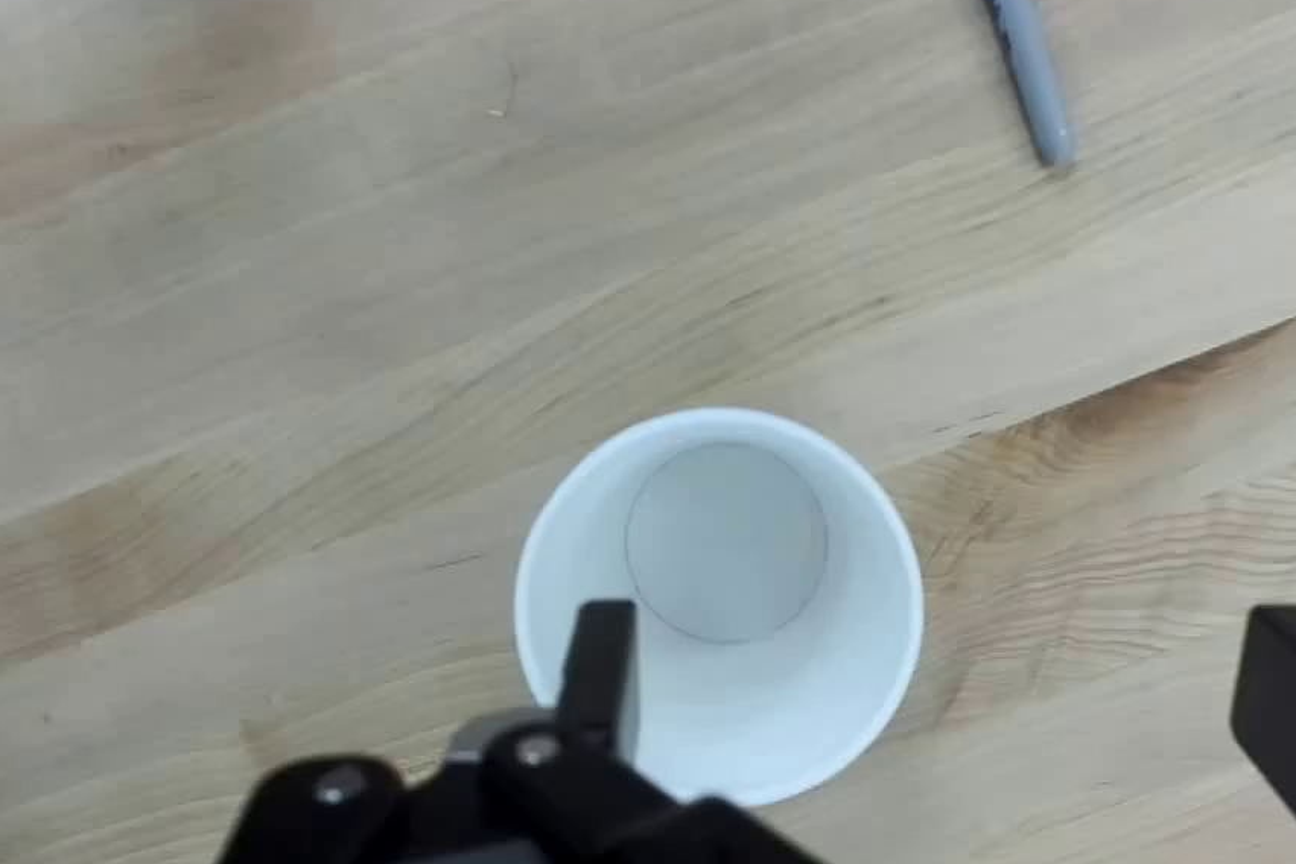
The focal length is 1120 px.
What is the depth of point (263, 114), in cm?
33.1
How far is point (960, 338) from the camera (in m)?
0.338
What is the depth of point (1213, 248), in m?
0.333
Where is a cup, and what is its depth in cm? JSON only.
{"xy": [721, 522], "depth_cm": 34.0}
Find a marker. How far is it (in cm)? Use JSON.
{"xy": [1026, 66], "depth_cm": 32.2}
